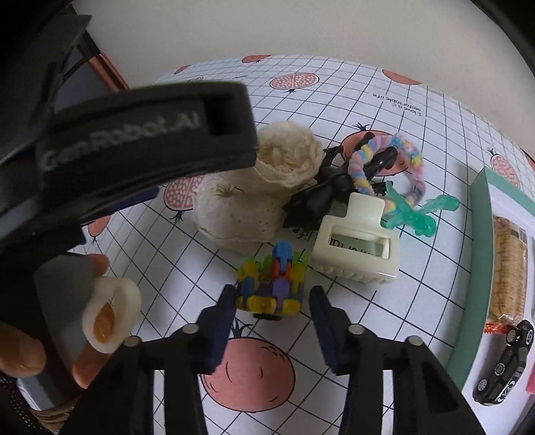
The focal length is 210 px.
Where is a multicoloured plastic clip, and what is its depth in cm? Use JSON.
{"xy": [273, 284], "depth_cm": 10.6}
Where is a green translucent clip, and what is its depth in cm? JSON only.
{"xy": [421, 211], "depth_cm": 11.6}
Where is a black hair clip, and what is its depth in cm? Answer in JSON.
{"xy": [321, 197], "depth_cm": 12.3}
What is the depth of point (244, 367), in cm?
12.1
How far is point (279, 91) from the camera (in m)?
0.233
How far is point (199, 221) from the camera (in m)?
0.151
